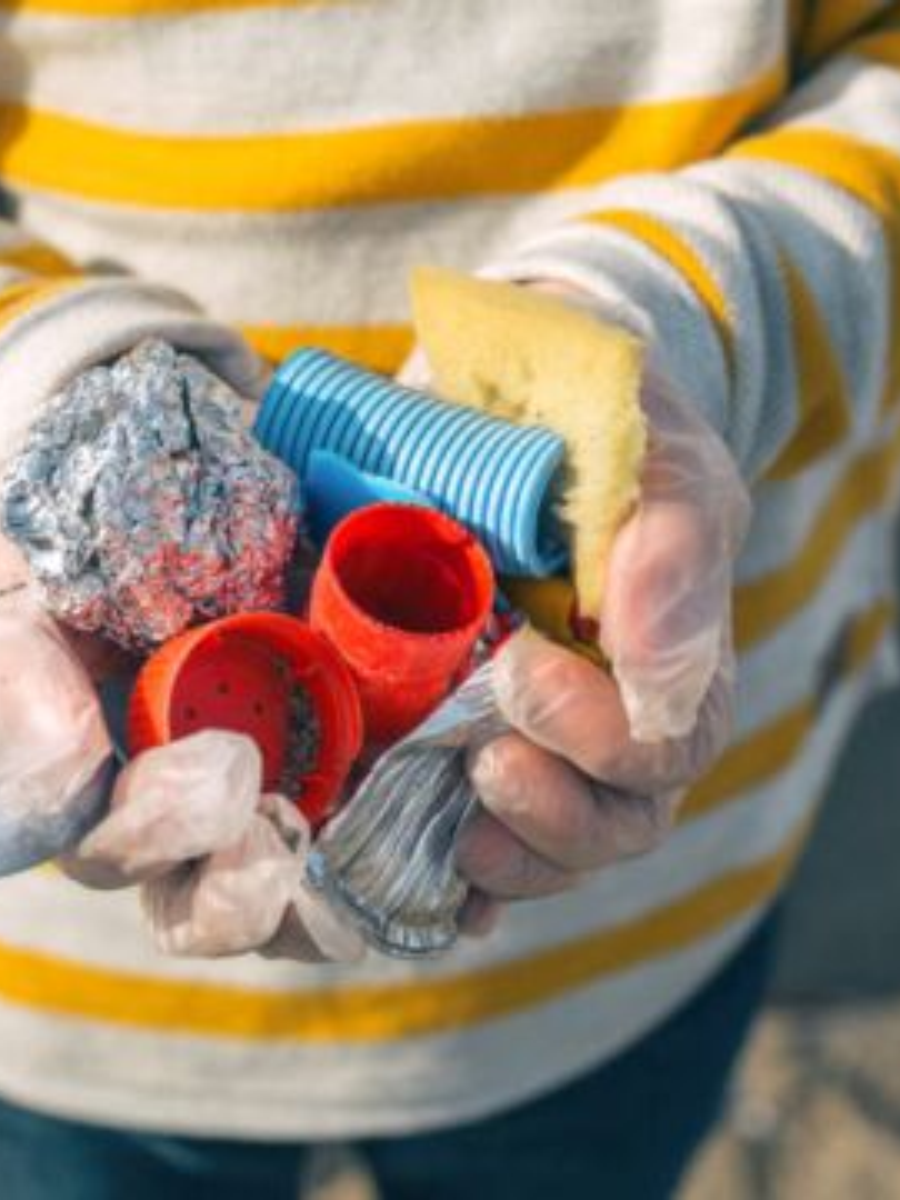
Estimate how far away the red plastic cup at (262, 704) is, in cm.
64.7
